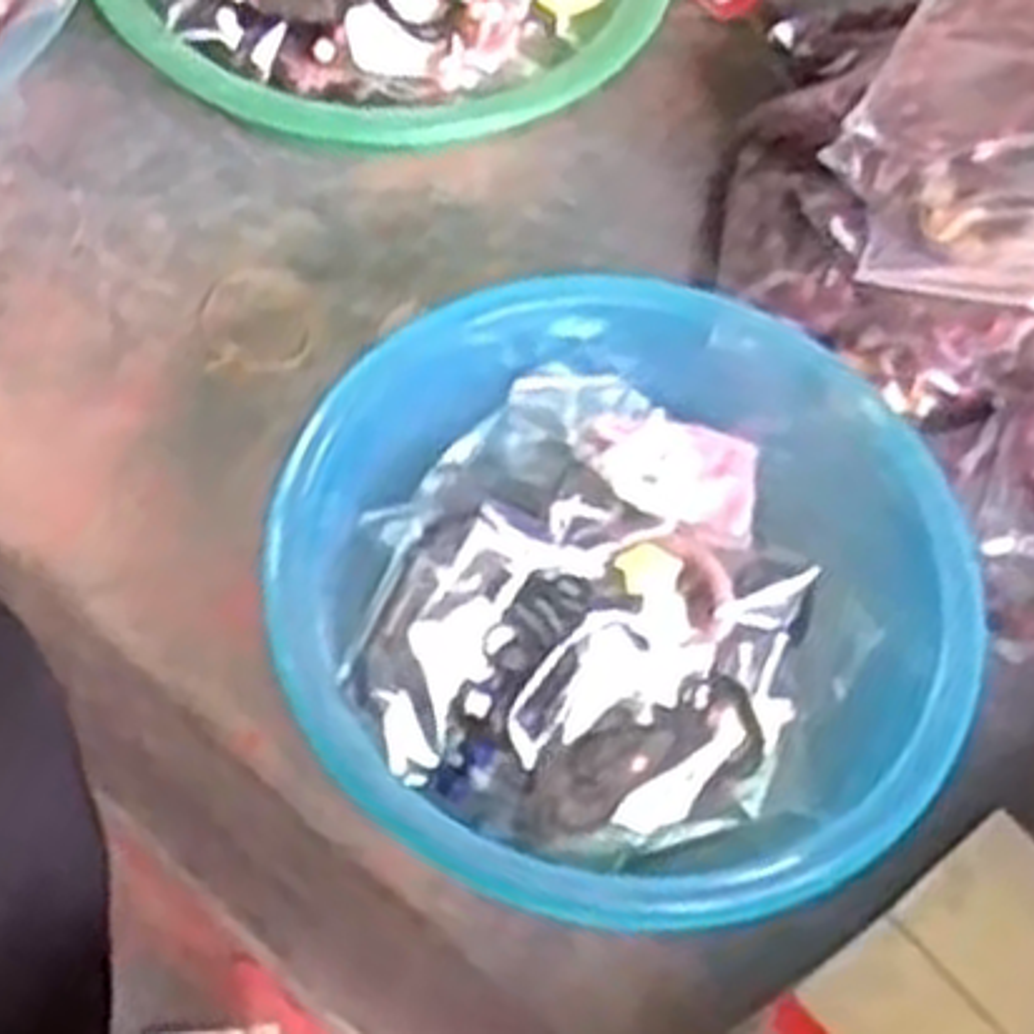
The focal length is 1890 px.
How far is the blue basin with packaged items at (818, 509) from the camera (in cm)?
64.8
